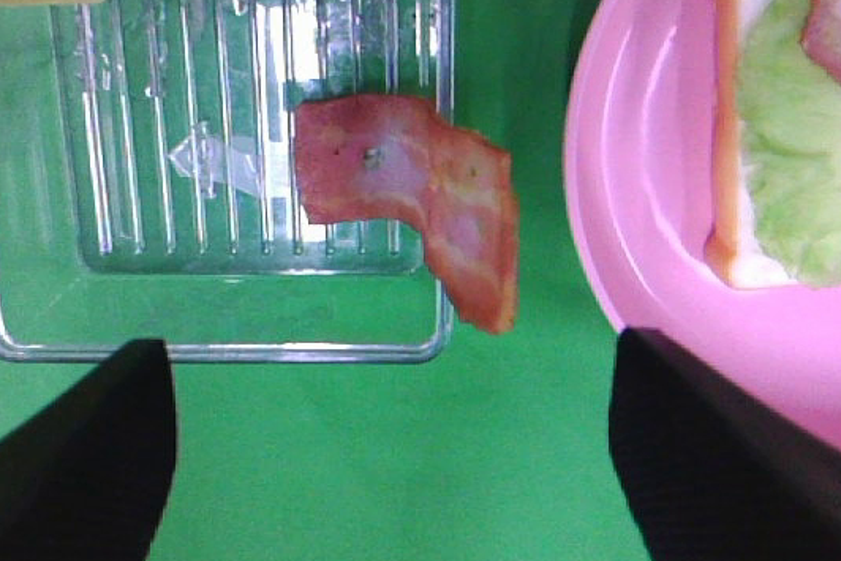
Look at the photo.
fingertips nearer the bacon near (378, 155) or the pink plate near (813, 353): the bacon
